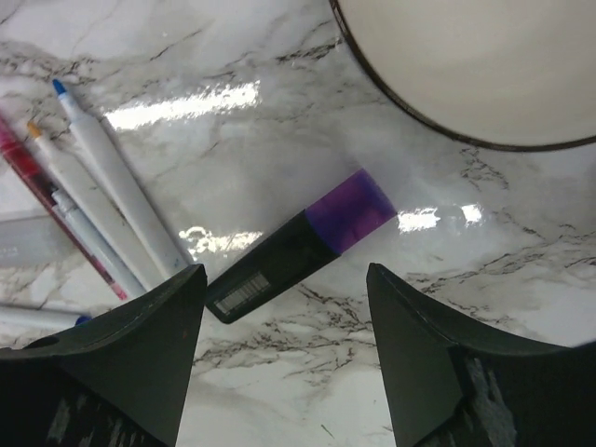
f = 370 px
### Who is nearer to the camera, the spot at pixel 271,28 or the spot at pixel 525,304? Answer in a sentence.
The spot at pixel 271,28 and the spot at pixel 525,304 differ in depth, and the closer of them is the spot at pixel 271,28.

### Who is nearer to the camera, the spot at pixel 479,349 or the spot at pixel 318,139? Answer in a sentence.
The spot at pixel 479,349 and the spot at pixel 318,139 differ in depth, and the closer of them is the spot at pixel 479,349.

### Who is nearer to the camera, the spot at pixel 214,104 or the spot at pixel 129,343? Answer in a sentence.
The spot at pixel 214,104 and the spot at pixel 129,343 differ in depth, and the closer of them is the spot at pixel 129,343.

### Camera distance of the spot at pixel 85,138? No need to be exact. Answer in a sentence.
Seen from the camera, the spot at pixel 85,138 lies at a depth of 16cm.

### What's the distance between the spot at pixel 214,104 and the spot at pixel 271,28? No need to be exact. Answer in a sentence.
The spot at pixel 214,104 and the spot at pixel 271,28 sit about 4cm from each other.

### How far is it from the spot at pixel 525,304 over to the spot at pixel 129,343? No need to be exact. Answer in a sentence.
The spot at pixel 525,304 and the spot at pixel 129,343 are 18cm apart.

